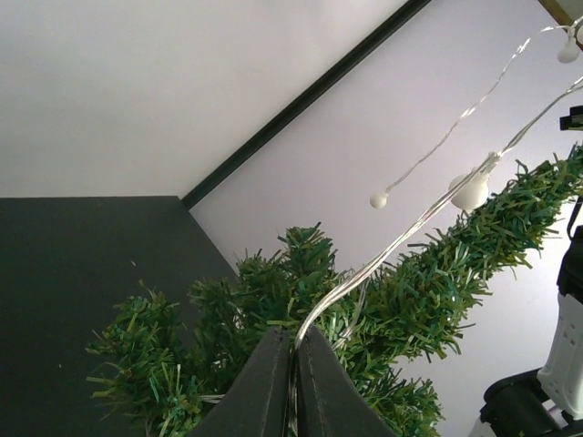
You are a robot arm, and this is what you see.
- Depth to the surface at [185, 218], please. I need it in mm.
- It's roughly 868 mm from the lens.
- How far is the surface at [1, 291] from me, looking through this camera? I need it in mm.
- Roughly 380 mm.
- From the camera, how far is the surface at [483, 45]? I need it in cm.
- The depth is 82 cm.
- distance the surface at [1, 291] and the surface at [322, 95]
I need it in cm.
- Approximately 76 cm.
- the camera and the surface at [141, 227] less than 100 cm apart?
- Yes.
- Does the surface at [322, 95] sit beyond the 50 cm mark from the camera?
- Yes.
